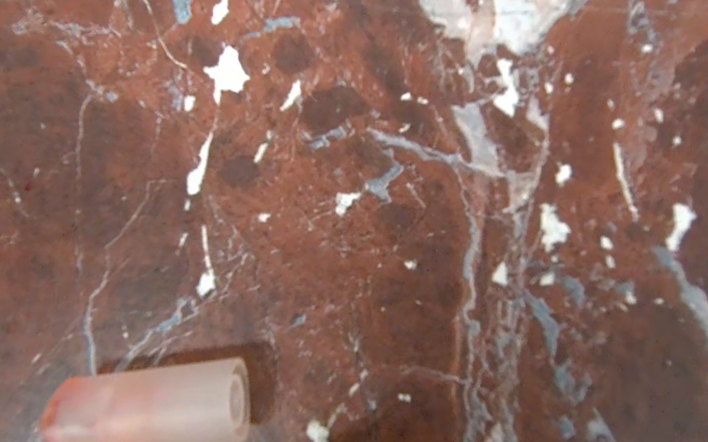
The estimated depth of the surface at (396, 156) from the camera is 10.8 centimeters.
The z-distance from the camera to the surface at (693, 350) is 9.9 centimeters.
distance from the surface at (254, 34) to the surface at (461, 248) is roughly 6.8 centimeters
